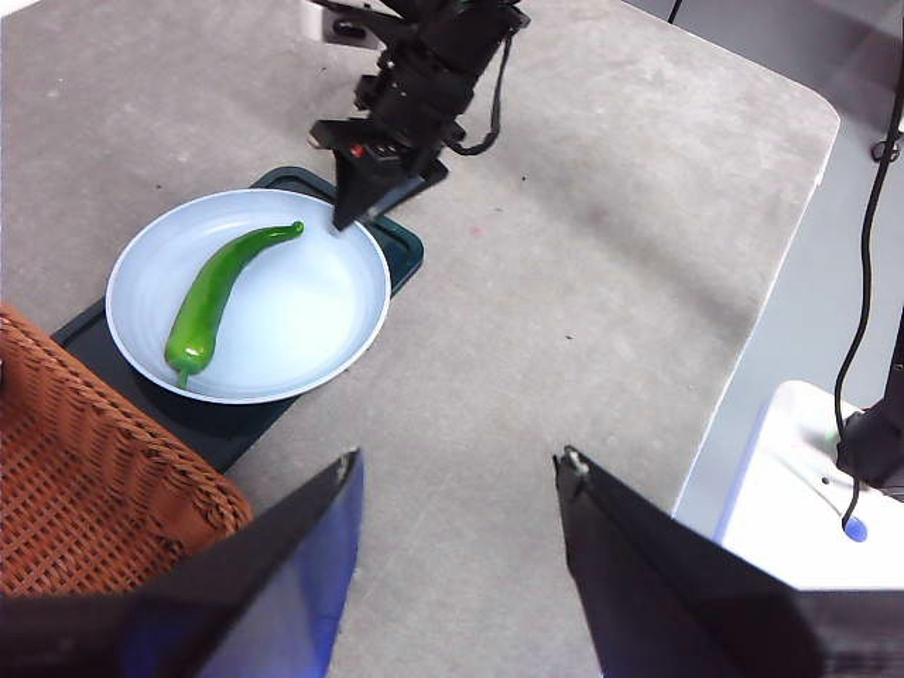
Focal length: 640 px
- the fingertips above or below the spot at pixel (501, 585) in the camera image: Above.
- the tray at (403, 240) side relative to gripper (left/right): Left.
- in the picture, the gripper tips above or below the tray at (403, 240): Below.
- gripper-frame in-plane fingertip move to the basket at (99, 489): Left 22.3 cm, down 15.4 cm.
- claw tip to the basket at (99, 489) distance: 35.2 cm.
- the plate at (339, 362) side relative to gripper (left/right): Left.
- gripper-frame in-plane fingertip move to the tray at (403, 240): Left 5.1 cm, down 4.1 cm.
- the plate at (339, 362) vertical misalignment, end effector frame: Down 10.5 cm.
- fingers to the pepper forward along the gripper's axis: 33.6 cm.
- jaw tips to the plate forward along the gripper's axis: 31.3 cm.
